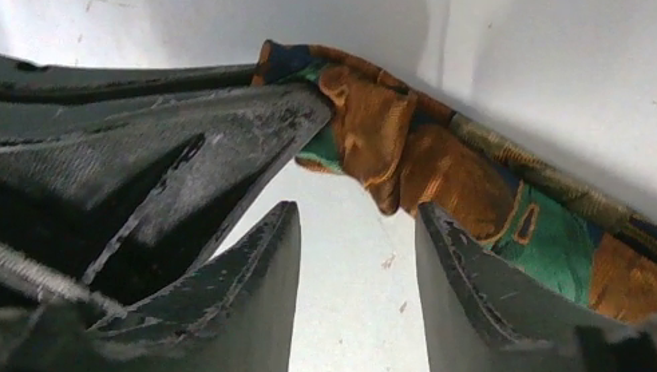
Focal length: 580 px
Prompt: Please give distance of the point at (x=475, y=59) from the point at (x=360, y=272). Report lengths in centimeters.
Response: It's about 9.4 cm.

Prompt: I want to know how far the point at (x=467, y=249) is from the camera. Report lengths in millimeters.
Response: The point at (x=467, y=249) sits about 105 mm away.

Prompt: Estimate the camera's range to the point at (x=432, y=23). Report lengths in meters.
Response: About 0.149 m.

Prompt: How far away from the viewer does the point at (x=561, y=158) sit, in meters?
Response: The camera is 0.145 m from the point at (x=561, y=158).

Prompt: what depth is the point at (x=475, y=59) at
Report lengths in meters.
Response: The point at (x=475, y=59) sits about 0.147 m away.

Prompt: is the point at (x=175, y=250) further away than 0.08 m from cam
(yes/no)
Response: Yes

